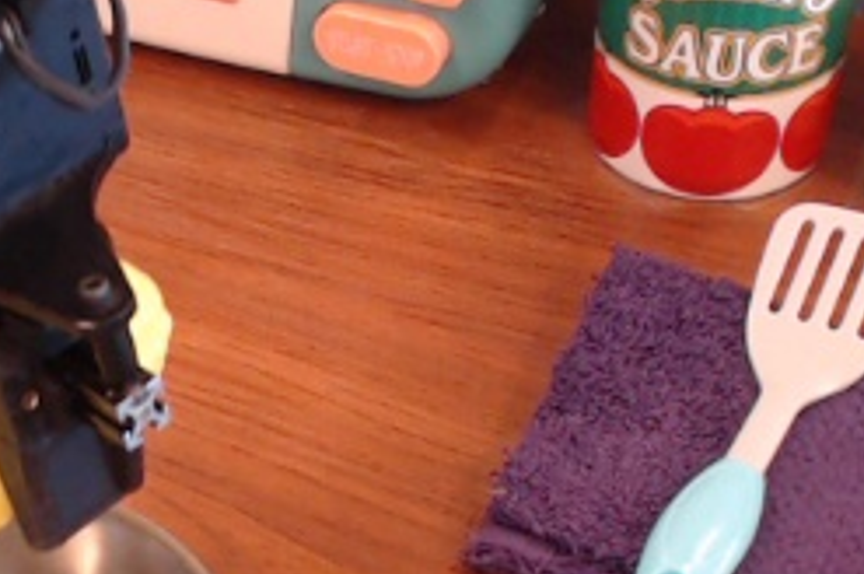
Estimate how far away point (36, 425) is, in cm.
36.9
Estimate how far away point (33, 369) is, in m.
0.362
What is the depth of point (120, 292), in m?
0.345
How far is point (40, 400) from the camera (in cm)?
36.7
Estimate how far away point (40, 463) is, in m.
0.376
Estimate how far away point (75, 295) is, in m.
0.347
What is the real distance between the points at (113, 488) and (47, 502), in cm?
2.1
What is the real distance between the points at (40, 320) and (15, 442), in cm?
2.5
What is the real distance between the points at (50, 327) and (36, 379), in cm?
1.0
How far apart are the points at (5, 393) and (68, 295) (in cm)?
2.6
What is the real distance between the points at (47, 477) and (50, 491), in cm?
0.4
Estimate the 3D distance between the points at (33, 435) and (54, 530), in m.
0.028
